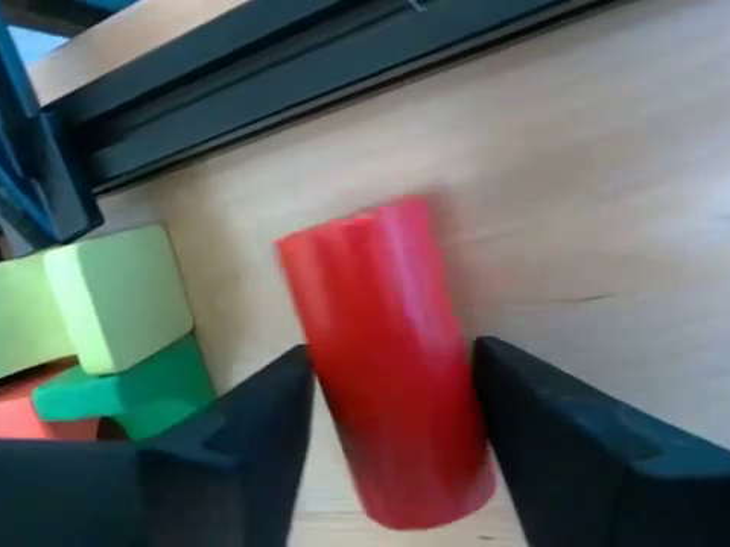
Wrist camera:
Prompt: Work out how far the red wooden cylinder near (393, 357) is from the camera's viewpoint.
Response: 92 mm from the camera.

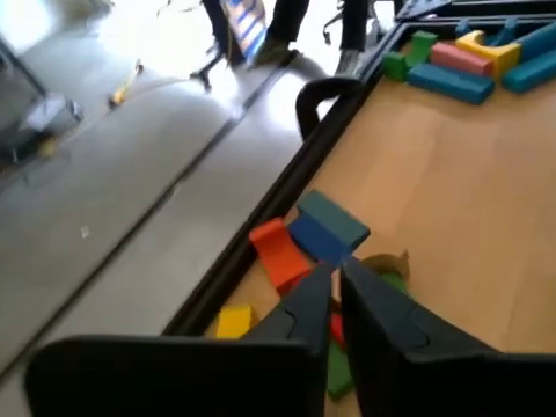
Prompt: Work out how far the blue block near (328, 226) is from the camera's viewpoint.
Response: 314 mm from the camera.

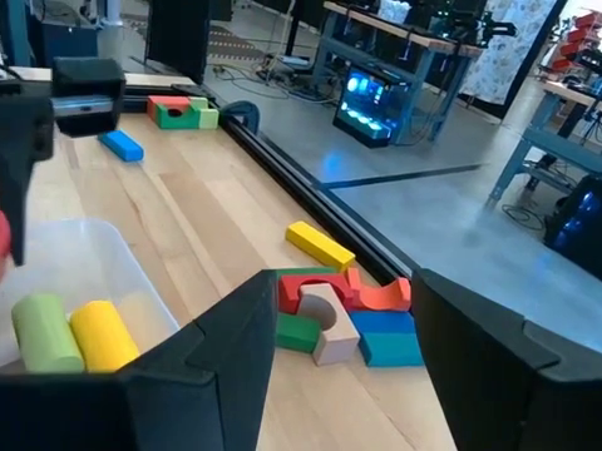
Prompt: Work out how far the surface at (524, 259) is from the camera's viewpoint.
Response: 2448 mm from the camera.

